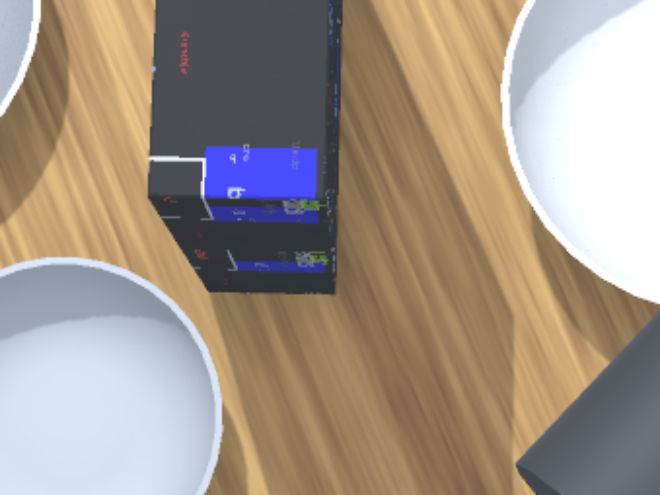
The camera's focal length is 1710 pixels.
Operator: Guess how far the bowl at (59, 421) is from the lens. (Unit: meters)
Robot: 0.738 m
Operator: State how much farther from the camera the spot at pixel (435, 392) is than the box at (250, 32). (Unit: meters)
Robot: 0.197 m
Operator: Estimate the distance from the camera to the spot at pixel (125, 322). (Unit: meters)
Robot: 0.737 m
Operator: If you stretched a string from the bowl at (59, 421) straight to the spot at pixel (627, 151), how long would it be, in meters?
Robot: 0.275 m
